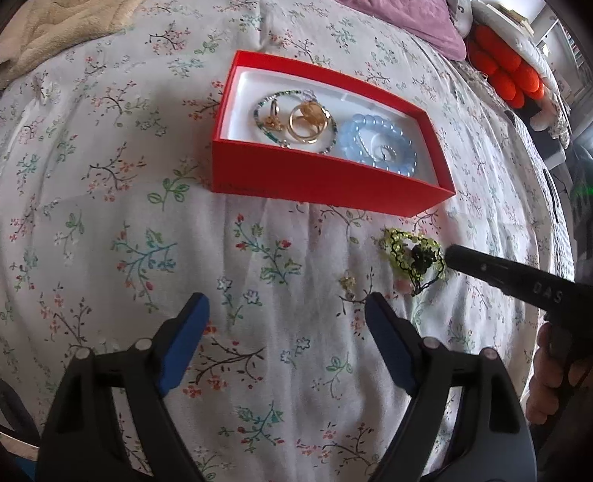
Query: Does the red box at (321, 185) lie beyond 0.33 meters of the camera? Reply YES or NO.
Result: NO
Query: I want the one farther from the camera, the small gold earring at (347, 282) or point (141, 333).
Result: The small gold earring at (347, 282)
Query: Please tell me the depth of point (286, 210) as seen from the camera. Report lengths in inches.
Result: 6.4 inches
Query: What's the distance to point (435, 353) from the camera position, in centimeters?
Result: 6.5 centimeters
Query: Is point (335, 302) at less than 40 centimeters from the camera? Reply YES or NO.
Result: YES
